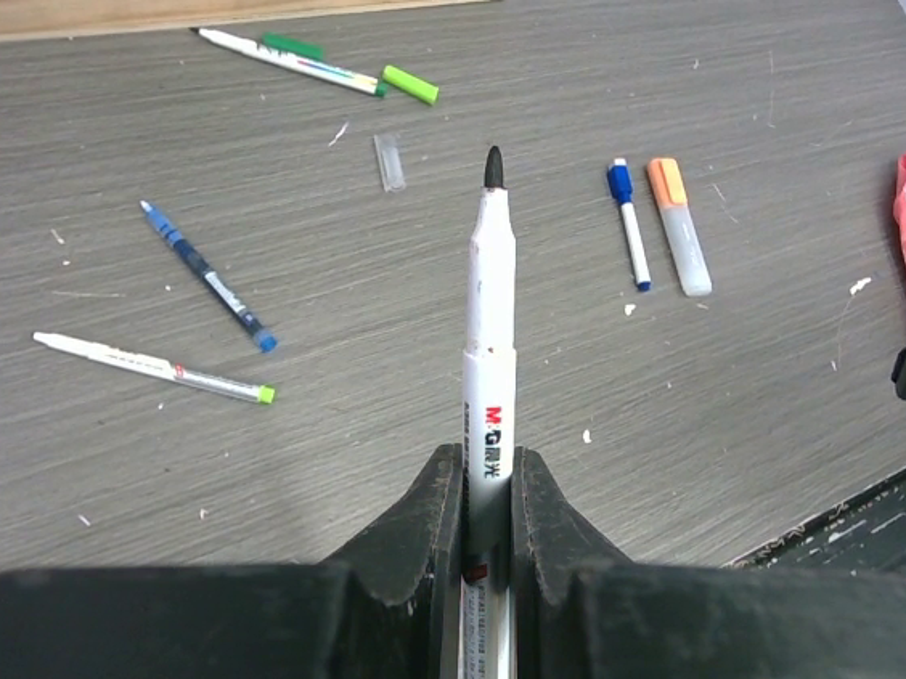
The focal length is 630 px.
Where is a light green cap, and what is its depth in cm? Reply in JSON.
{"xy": [410, 84], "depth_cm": 45.7}
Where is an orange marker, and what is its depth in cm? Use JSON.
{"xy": [680, 223], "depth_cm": 48.4}
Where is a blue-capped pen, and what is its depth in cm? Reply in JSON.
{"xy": [630, 223], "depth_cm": 47.9}
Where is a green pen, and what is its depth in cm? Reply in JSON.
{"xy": [318, 68], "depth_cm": 43.9}
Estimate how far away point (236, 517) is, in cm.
34.4
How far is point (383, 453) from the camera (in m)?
0.378
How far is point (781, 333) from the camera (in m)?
0.500
